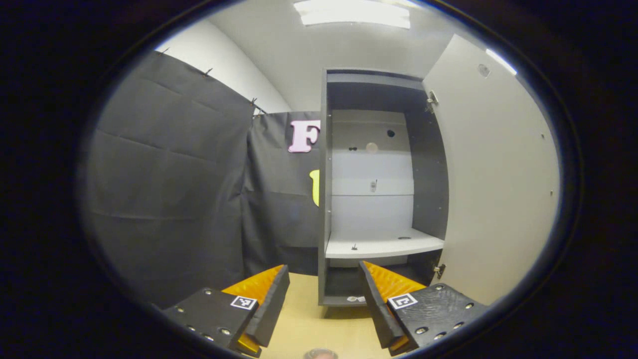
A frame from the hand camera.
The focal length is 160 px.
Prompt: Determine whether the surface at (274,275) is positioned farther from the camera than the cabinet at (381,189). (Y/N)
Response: N

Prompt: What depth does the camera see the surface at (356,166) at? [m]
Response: 0.697 m

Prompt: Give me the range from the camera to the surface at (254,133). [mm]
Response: 1067 mm

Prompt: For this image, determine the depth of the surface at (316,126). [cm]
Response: 111.2 cm

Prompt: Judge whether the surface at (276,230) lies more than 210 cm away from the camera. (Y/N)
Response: N

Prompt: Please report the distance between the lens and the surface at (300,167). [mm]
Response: 1050 mm

